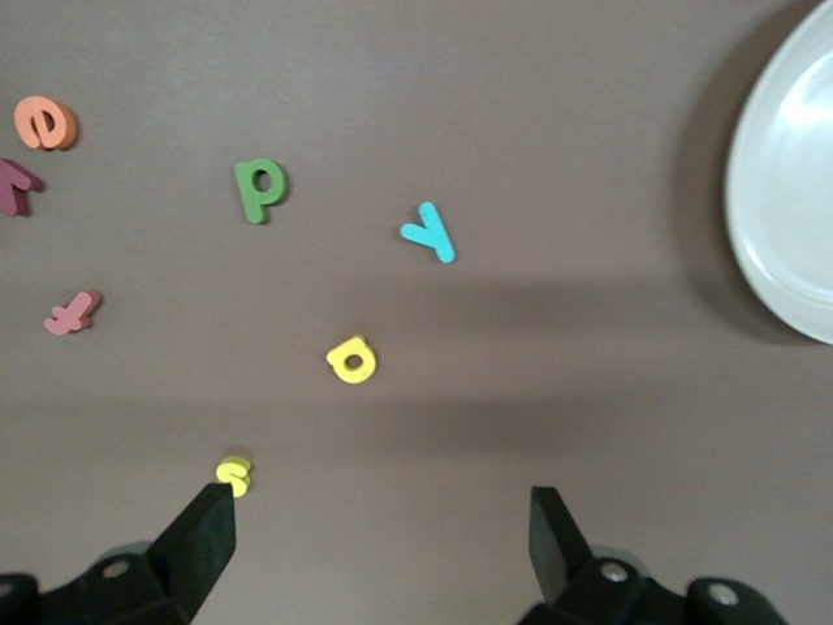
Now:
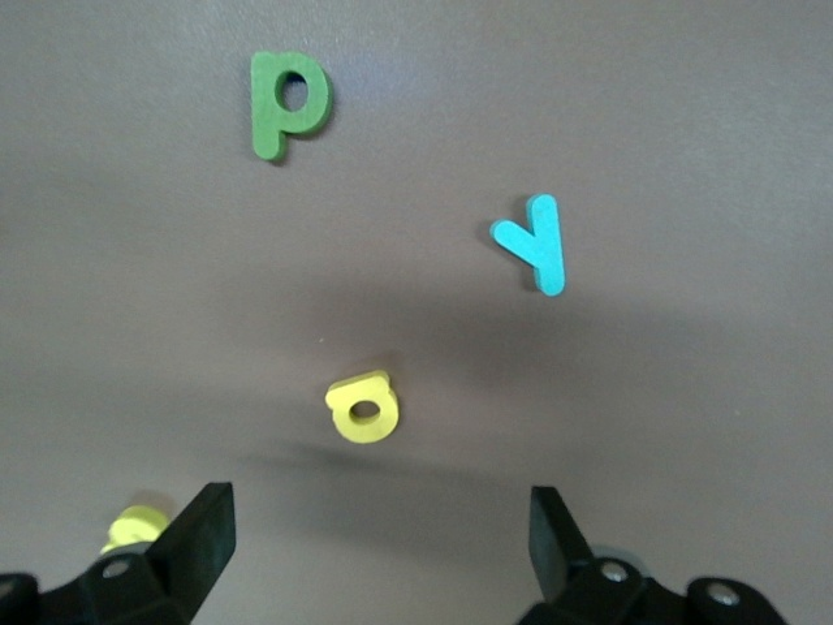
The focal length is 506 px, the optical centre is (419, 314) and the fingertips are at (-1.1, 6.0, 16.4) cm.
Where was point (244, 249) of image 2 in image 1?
[257, 279]
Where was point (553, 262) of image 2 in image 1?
[443, 242]
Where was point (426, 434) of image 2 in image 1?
[397, 370]
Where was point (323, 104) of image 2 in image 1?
[281, 183]
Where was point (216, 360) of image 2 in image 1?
[255, 350]
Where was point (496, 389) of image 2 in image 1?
[434, 332]
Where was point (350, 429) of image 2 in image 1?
[347, 375]
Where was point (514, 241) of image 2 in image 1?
[415, 235]
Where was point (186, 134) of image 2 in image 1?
[207, 219]
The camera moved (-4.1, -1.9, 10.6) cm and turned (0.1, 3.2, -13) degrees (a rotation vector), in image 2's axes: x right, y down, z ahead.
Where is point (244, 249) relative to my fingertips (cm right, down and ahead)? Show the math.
In image 1: (257, 279)
Lens distortion: small
Without the rotation = (257, 279) rotated by (-0.1, -3.2, 13) degrees = (238, 240)
Shift in y = 240 - 249 = -9 px, too small to triangulate
Estimated depth ≈ 17.8 cm
Right of the camera = (x - centre x) × depth / focal length = (244 - 419) × 17.8 / 506 = -6.2 cm
Down from the camera = (y - centre y) × depth / focal length = (249 - 314) × 17.8 / 506 = -2.3 cm
Offset = (right, down, depth) - fingertips = (-6.2, -2.3, 17.8) - (-1.1, 6.0, 16.4) = (-5.1, -8.3, 1.4) cm
Between the fingers? no
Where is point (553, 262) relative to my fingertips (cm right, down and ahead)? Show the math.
In image 1: (443, 242)
Lens distortion: small
Without the rotation = (443, 242) rotated by (-0.1, -3.2, 13) degrees = (430, 247)
Shift in x = 430 - 553 = -123 px
Pixels from centre = 430 - 419 = 11 px
Depth = (focal length × move right - pixels from centre × move ahead) / shift = (506 × (-4.1) - 11 × 10.6) / (-123) = (-2074.6 - 116.6) / (-123) = -2191.2 / (-123) = 17.8 cm
Right of the camera = (x - centre x) × depth / focal length = (553 - 419) × 17.8 / 506 = 4.7 cm
Down from the camera = (y - centre y) × depth / focal length = (262 - 314) × 17.8 / 506 = -1.8 cm
Offset = (right, down, depth) - fingertips = (4.7, -1.8, 17.8) - (-1.1, 6.0, 16.4) = (5.8, -7.8, 1.4) cm
Between the fingers? no
